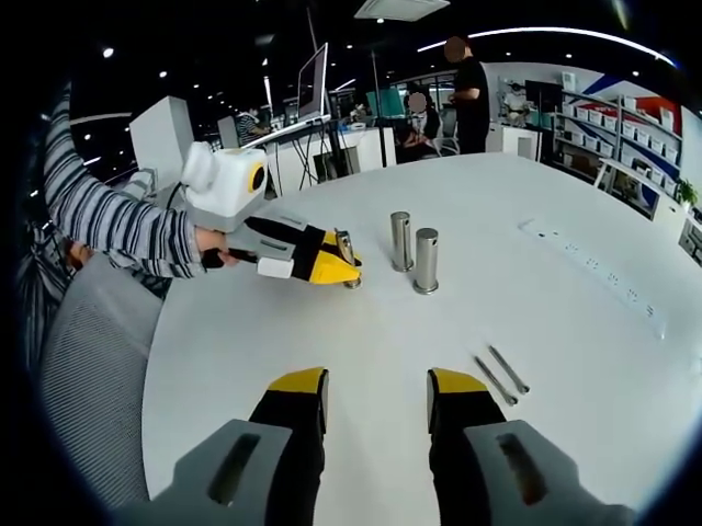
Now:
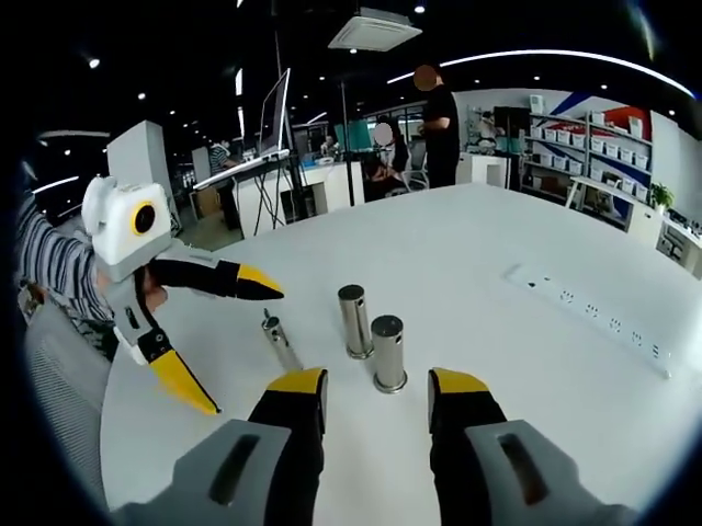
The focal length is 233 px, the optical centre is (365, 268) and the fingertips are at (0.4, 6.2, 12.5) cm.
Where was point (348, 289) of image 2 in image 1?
[397, 214]
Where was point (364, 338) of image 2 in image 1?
[407, 255]
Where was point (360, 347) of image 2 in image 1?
[403, 263]
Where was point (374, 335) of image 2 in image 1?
[417, 240]
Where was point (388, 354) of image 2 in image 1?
[425, 256]
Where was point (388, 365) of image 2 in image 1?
[425, 268]
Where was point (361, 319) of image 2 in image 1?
[406, 238]
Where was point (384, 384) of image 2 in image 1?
[421, 286]
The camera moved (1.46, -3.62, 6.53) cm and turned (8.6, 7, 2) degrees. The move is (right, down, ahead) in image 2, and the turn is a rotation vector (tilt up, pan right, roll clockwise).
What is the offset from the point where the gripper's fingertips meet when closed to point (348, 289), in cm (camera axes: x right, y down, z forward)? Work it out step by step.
Match in image 1: (397, 214)
Lens distortion: too large to triangulate
Estimated depth ≈ 17.2 cm
Right of the camera = (x − centre x) × depth ÷ focal length = (348 − 365) × 17.2 ÷ 233 = -1.3 cm
Down from the camera = (y − centre y) × depth ÷ focal length = (289 − 268) × 17.2 ÷ 233 = 1.6 cm
Offset = (right, down, depth) − fingertips = (-1.3, 1.6, 17.2) − (0.4, 6.2, 12.5) = (-1.7, -4.6, 4.7) cm
Is that point where the fingertips would close? no
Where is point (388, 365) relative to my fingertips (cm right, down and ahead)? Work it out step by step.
Match in image 1: (425, 268)
Lens distortion: too large to triangulate
Estimated depth ≈ 14.4 cm
Right of the camera ≈ 1.5 cm
Down from the camera ≈ 6.4 cm
Offset = (right, down, depth) − fingertips = (1.5, 6.4, 14.4) − (0.4, 6.2, 12.5) = (1.1, 0.2, 1.9) cm
Is that point where the fingertips would close? no
